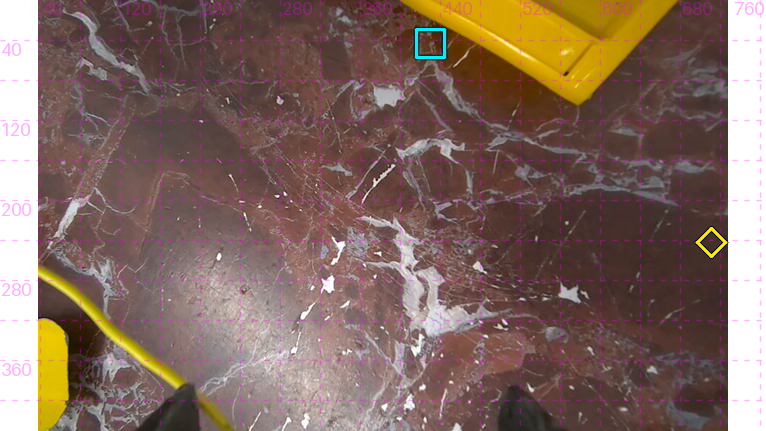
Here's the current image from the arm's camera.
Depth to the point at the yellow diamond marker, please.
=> 8.3 inches.
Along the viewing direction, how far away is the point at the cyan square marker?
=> 9.3 inches.
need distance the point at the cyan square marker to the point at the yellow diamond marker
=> 7.5 inches.
